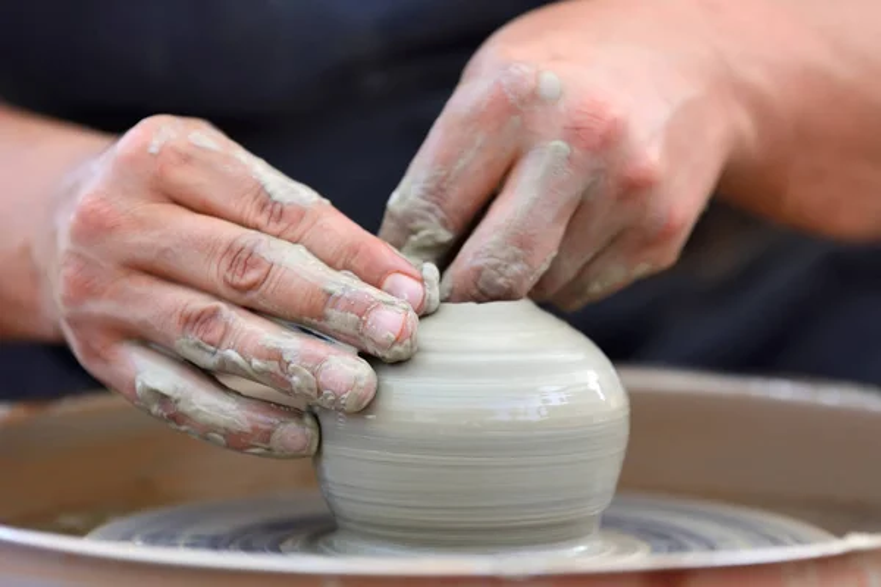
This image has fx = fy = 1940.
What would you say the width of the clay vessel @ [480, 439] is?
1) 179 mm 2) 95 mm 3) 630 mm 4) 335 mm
2) 95 mm
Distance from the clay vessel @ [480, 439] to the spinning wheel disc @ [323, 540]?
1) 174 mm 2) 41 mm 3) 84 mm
3) 84 mm
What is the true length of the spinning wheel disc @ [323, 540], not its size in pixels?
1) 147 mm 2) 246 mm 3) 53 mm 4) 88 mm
2) 246 mm
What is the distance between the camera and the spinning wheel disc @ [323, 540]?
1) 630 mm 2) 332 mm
1) 630 mm
